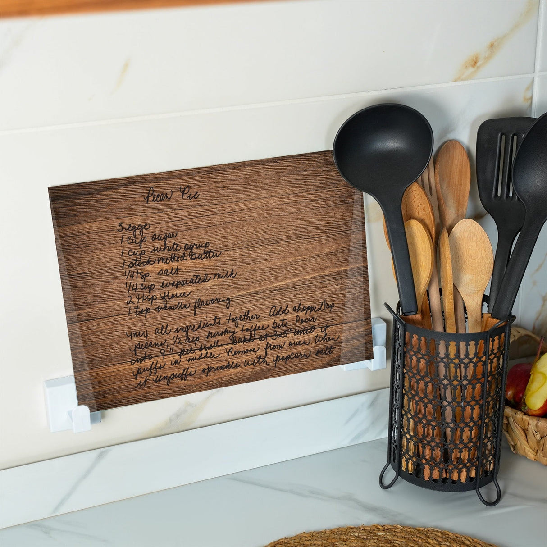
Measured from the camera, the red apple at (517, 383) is 34 inches away.
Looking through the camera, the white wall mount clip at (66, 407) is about 31 inches away.
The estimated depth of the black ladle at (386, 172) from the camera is 32 inches.
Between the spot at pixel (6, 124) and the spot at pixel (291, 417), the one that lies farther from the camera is the spot at pixel (291, 417).
